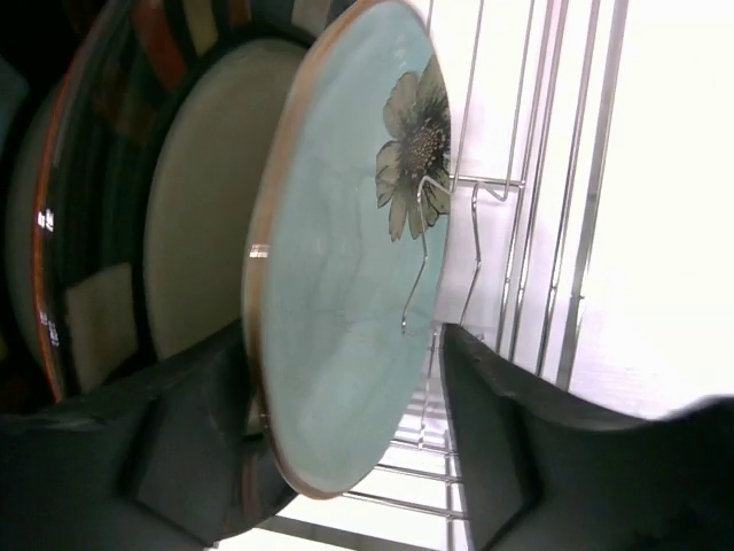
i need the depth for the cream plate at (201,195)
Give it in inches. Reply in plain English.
The camera is separated from the cream plate at (201,195) by 5.4 inches.

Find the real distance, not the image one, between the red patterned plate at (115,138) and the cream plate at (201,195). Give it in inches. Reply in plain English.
The cream plate at (201,195) lies at a distance from the red patterned plate at (115,138) of about 1.3 inches.

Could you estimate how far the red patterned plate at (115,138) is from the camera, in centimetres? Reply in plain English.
The red patterned plate at (115,138) has a depth from the camera of 10.7 centimetres.

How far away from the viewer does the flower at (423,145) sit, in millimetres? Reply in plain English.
The flower at (423,145) is at a depth of 192 millimetres.

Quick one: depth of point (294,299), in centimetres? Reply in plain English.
The range from the camera to point (294,299) is 12.6 centimetres.

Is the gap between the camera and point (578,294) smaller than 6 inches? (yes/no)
no

